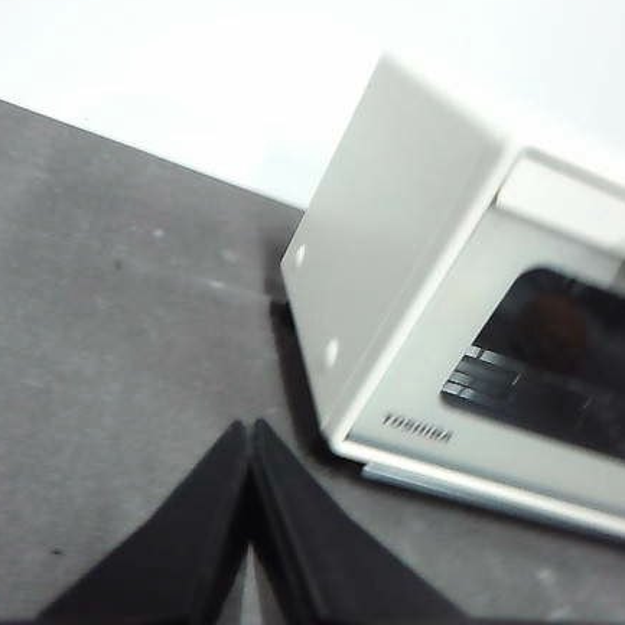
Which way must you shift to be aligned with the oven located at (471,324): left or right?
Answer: Right.
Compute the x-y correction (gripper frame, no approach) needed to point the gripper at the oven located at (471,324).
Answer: 10.5cm right and 6.0cm down.
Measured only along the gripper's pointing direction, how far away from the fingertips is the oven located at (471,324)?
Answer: Approximately 18.3cm.
